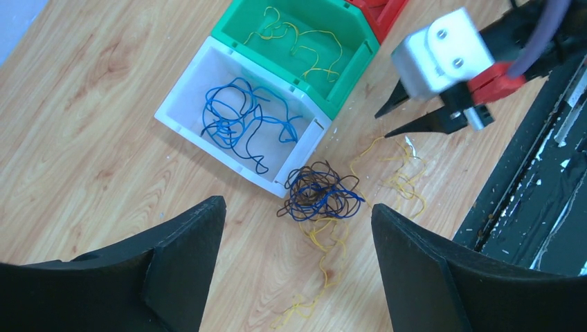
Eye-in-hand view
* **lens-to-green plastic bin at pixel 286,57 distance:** 0.433 m
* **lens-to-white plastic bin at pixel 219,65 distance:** 0.396 m
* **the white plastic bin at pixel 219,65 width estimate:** 0.118 m
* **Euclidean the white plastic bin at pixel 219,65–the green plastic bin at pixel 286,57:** 0.098 m
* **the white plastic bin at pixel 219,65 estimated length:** 0.184 m
